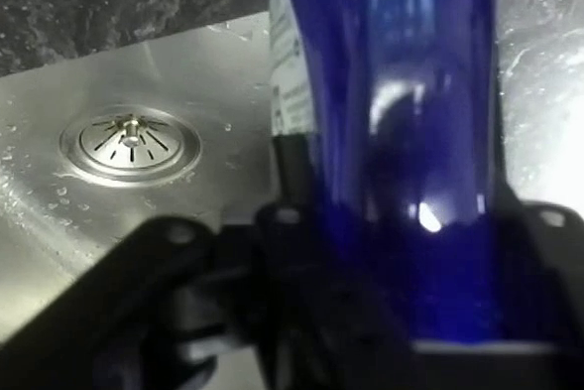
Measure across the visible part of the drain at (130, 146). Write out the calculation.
Physical size ≈ 11.1 cm
Endpoints: (61, 146), (198, 146)
Size in the image = 198 - 61 = 137 px
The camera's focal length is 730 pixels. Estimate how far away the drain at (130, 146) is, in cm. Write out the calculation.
Distance = focal length · physical size / size in the image = 730 · 11.1 / 137 = 59.1 cm
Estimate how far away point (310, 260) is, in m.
0.11
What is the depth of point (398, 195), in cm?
12.4
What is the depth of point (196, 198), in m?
0.67
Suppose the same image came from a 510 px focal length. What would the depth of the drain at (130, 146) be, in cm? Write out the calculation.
Distance = focal length · physical size / size in the image = 510 · 11.1 / 137 = 41.3 cm
